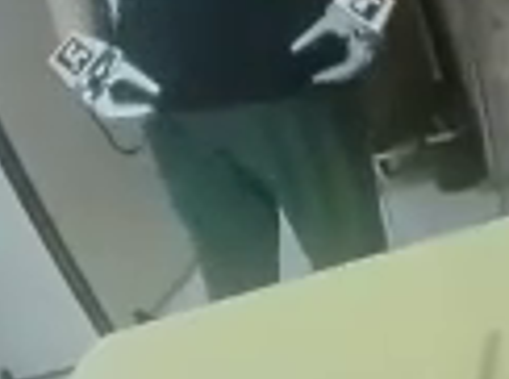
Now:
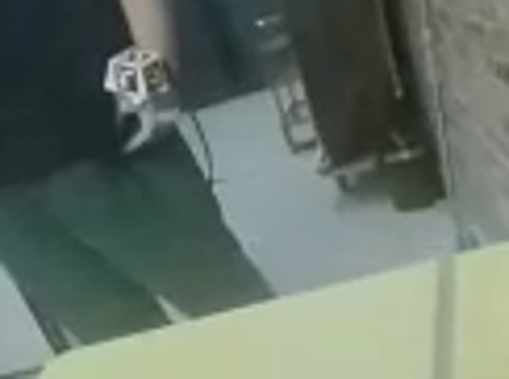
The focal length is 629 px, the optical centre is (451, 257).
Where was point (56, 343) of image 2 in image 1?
[103, 334]
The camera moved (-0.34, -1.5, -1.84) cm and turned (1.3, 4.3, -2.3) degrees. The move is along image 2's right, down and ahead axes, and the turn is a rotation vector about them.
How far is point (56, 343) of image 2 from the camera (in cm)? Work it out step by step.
Match in image 1: (103, 334)
Lens distortion: too large to triangulate
Depth ≈ 195.9 cm
